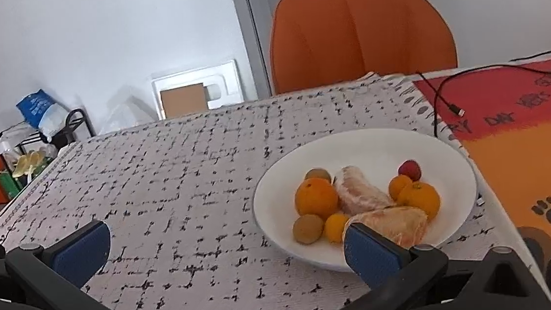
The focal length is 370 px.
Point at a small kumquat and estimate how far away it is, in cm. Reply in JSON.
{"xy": [335, 228], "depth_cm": 29.0}
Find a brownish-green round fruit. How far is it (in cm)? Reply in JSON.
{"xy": [308, 229], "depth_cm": 29.7}
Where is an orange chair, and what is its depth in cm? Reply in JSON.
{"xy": [362, 33], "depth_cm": 85.5}
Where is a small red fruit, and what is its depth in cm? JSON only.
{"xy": [410, 170], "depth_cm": 32.1}
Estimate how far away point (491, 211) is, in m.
0.261
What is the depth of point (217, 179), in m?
0.453
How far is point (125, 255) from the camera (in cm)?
36.4
